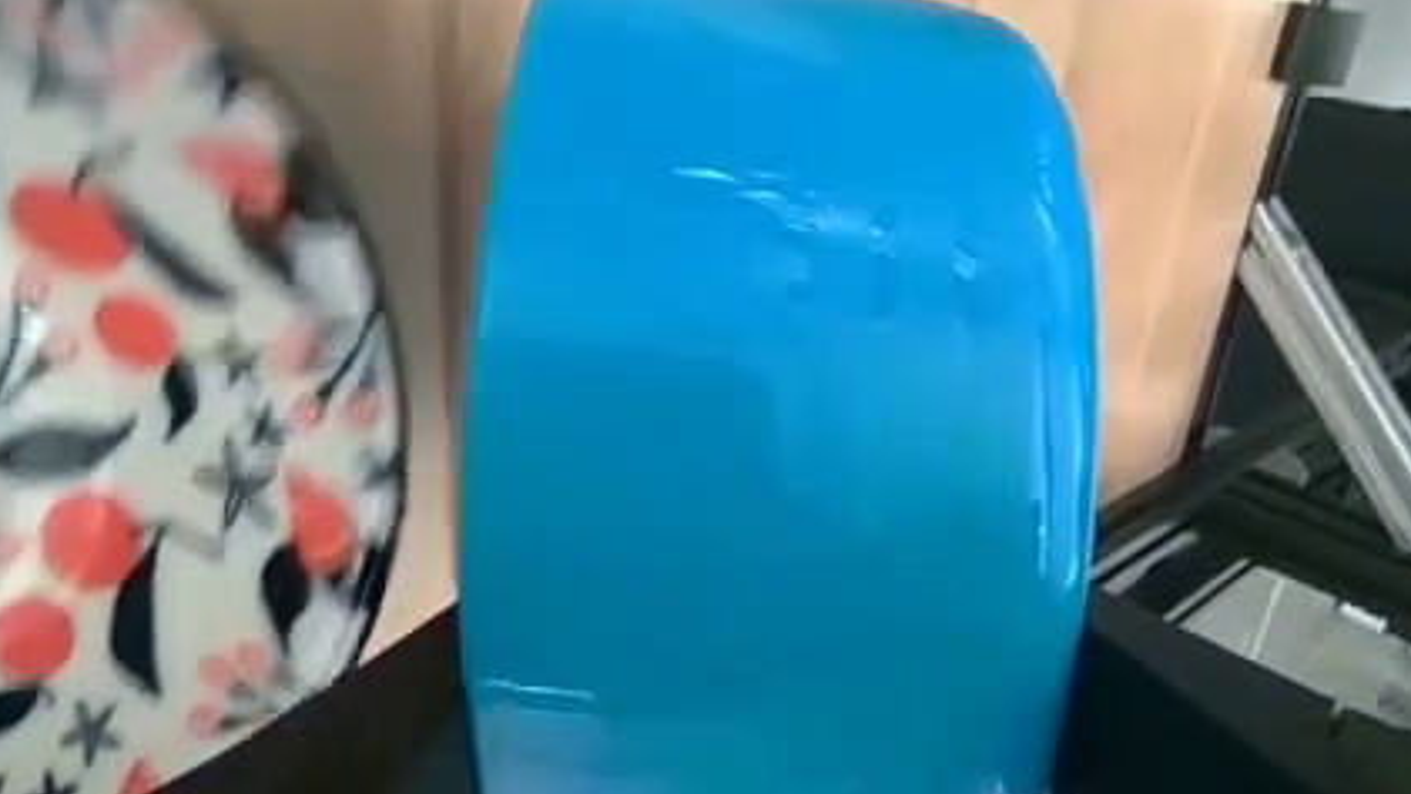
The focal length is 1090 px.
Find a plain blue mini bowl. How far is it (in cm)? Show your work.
Position in the image: (782, 397)
Edge pixels: (463, 442), (1093, 456)
Size in the image = √((1093 − 463)² + (456 − 442)²) = 630 px
True size ≈ 4.8 cm
Depth = focal length × true size / size in the image = 1090 × 4.8 / 630 = 8.3 cm
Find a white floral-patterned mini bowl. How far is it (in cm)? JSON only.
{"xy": [5, 464], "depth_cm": 13.3}
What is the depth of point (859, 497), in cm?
7.8
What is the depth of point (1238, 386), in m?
0.432
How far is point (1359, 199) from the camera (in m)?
2.098
